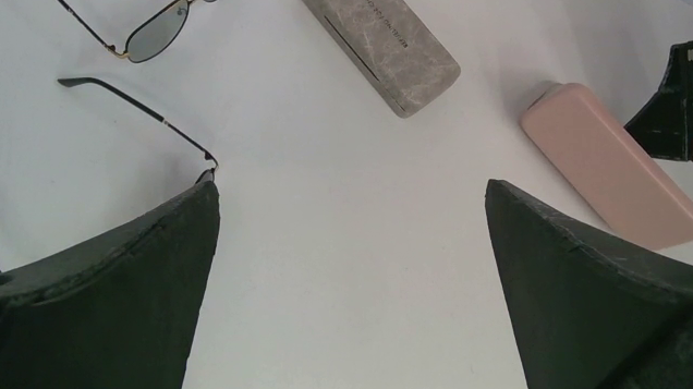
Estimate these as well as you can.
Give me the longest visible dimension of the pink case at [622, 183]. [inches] 6.5 inches.
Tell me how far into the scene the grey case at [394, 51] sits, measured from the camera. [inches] 16.0 inches.
